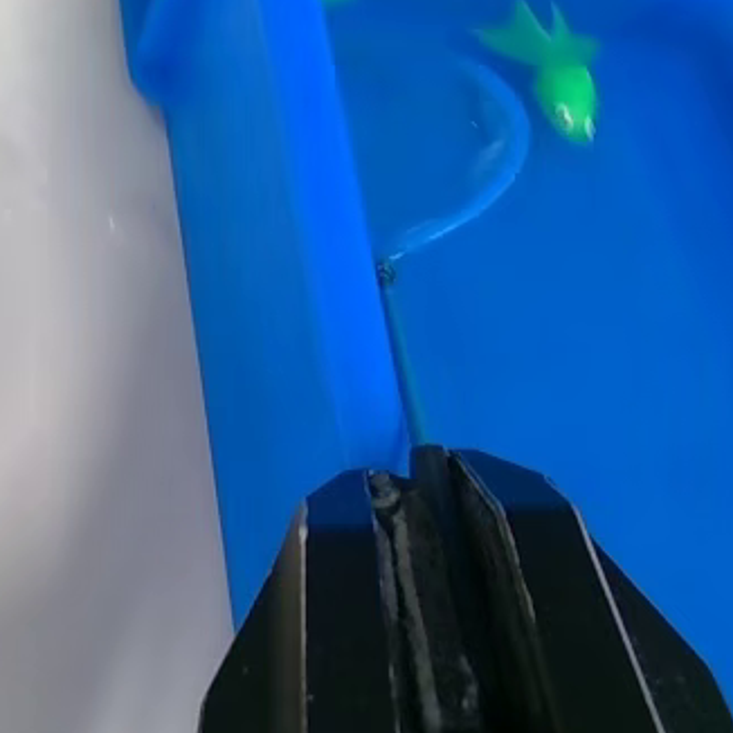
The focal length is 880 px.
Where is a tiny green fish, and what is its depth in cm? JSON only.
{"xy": [547, 59], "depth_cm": 23.3}
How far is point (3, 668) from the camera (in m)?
0.158
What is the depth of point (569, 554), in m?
0.070
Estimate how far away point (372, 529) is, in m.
0.075
